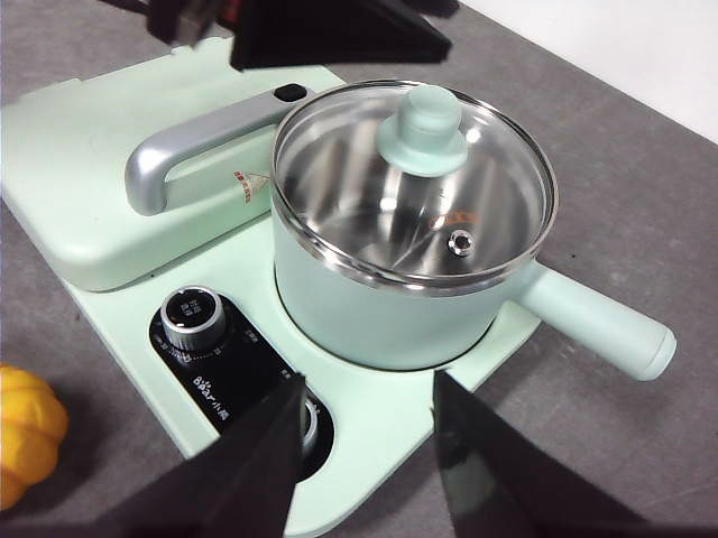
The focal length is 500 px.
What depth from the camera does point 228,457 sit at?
0.083m

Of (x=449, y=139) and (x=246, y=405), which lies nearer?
(x=449, y=139)

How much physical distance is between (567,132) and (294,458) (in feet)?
1.808

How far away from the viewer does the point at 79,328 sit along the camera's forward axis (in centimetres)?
35.0

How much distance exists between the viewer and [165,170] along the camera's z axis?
0.292 metres

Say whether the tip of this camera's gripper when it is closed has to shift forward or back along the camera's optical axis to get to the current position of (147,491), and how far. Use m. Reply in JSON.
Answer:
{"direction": "back", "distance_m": 0.049}

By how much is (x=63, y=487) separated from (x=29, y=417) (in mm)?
52

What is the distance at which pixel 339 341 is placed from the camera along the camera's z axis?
28.4cm

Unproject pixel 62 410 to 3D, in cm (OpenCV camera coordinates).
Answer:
(-17.3, 8.1, 28.8)

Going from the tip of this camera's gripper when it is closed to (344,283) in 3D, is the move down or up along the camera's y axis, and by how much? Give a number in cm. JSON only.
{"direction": "up", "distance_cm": 2.2}

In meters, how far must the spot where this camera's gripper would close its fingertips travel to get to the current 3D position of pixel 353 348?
0.161

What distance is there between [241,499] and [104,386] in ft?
0.964

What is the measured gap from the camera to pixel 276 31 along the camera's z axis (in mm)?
193

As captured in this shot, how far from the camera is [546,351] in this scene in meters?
0.387

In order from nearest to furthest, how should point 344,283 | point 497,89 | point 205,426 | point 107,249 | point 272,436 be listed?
point 272,436 < point 344,283 < point 205,426 < point 107,249 < point 497,89

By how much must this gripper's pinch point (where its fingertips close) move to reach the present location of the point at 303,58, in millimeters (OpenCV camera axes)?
(-26, -112, 77)

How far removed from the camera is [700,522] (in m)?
0.321

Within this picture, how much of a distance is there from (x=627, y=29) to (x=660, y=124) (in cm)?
12.0

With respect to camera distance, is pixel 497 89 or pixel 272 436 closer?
pixel 272 436

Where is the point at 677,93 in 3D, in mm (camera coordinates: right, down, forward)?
(363, -205, 596)

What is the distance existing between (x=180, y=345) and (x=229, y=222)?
93 millimetres

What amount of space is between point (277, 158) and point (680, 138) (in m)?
0.524

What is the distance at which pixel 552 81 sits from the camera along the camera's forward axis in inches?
24.84

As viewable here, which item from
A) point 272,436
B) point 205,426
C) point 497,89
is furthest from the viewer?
point 497,89

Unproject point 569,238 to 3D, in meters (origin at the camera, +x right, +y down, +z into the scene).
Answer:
(0.185, -0.027, 0.465)

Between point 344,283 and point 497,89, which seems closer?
point 344,283

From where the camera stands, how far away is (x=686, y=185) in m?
0.534
